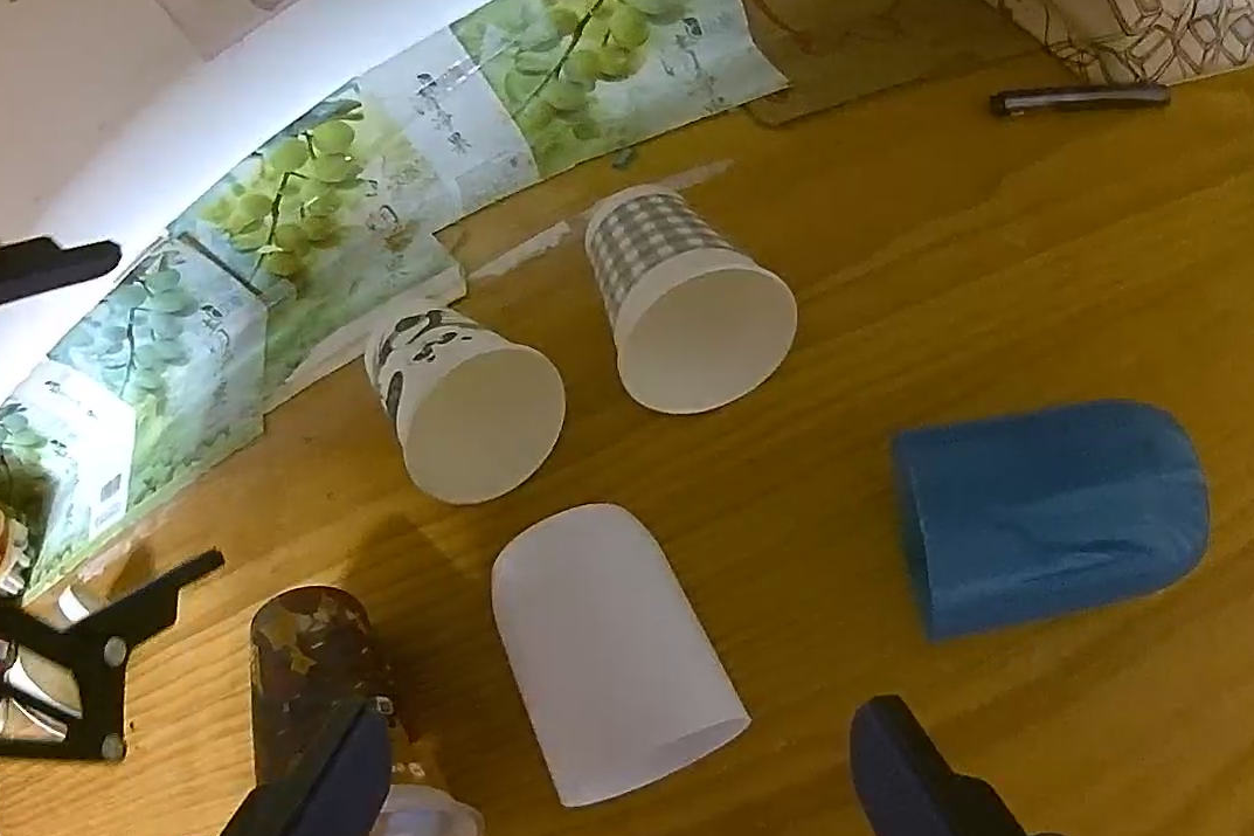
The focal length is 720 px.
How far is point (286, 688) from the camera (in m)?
0.245
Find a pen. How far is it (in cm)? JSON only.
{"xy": [1081, 97], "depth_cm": 27.9}
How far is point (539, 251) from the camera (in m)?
0.371
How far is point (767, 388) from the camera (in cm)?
29.5
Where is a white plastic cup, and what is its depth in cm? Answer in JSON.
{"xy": [614, 656], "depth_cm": 22.1}
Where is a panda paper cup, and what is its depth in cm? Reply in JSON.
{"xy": [462, 410], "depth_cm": 27.9}
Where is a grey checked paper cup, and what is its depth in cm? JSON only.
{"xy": [684, 311], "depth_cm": 25.6}
